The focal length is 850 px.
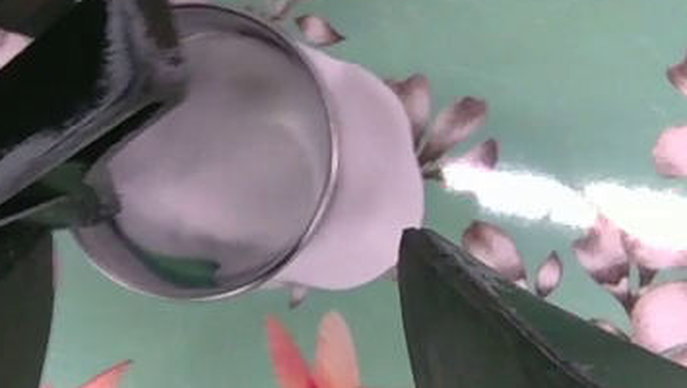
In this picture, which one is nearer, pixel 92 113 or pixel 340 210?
pixel 92 113

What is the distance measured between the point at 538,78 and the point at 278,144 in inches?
3.16

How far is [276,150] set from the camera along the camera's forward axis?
25.8 centimetres

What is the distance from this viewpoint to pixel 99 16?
0.125 metres

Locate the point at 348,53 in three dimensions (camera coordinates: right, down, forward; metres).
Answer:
(0.001, -0.044, 0.262)

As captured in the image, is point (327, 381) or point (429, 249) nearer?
point (429, 249)

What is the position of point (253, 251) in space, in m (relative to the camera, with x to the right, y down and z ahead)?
(-0.028, 0.017, 0.259)

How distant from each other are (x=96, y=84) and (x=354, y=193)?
0.140 m

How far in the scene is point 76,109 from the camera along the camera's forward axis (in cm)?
12.7

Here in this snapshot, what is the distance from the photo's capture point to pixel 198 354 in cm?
26.6

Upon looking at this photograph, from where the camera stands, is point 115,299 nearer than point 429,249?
No

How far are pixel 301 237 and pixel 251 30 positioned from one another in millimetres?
64

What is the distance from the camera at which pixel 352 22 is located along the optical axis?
261 millimetres

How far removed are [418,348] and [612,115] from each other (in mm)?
147

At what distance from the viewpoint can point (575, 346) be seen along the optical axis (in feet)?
0.320

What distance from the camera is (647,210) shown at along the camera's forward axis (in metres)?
0.257

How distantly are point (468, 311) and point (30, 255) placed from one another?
63mm

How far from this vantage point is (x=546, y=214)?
0.849 ft

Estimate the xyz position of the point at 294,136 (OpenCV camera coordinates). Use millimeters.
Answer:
(-16, -18, 257)

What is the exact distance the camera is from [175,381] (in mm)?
267

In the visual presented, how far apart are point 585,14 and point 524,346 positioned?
18.4 centimetres
